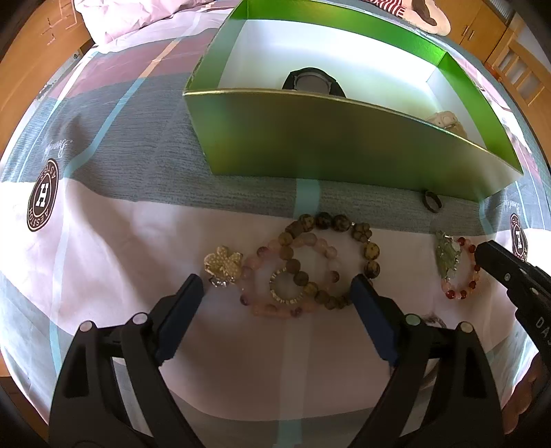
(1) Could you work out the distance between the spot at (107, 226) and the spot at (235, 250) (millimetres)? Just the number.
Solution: 98
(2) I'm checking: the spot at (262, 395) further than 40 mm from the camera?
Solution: Yes
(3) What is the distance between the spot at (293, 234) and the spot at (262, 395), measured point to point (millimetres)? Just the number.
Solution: 105
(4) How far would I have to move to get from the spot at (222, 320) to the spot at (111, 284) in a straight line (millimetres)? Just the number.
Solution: 82
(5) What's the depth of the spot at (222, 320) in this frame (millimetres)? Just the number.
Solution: 110
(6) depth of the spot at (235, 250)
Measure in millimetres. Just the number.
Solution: 123
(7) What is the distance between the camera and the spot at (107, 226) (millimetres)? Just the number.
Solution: 118
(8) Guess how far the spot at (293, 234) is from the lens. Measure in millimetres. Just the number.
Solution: 127
